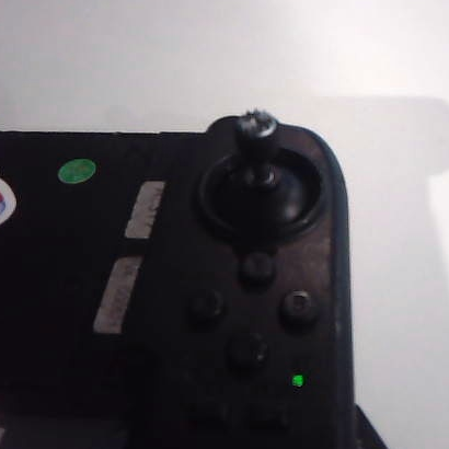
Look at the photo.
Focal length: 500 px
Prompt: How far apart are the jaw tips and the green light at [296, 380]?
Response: roughly 14 millimetres

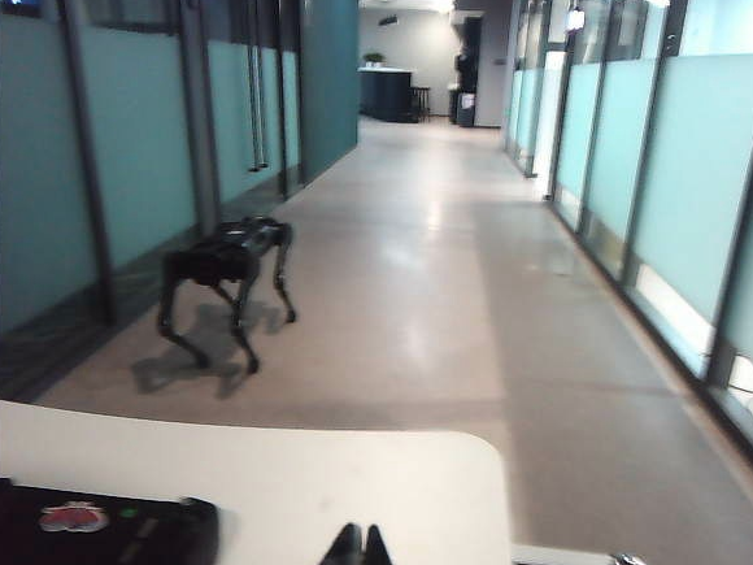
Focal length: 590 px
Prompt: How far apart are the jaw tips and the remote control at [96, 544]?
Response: roughly 422 millimetres

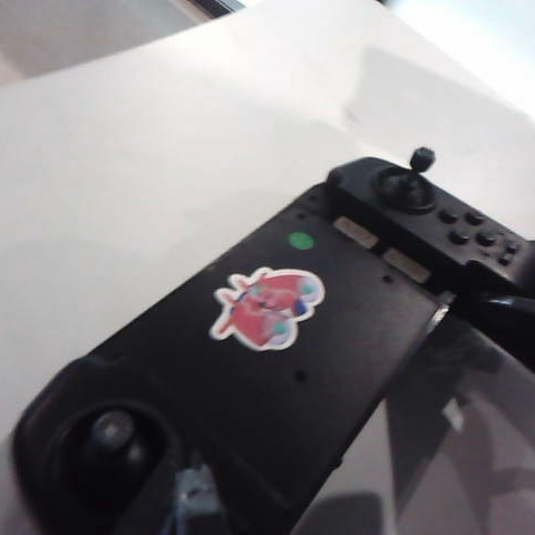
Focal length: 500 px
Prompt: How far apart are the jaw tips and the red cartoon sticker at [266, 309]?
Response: roughly 98 millimetres

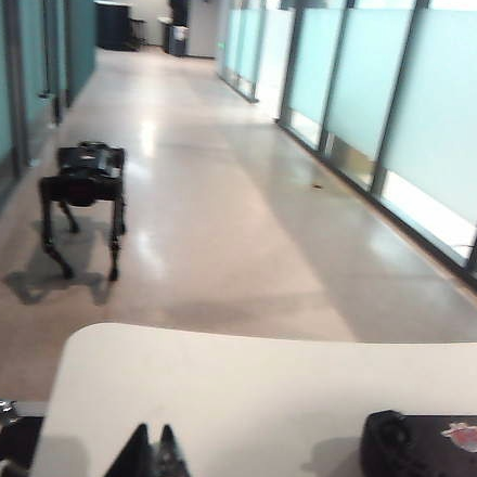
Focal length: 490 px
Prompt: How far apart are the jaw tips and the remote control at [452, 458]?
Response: roughly 424 millimetres

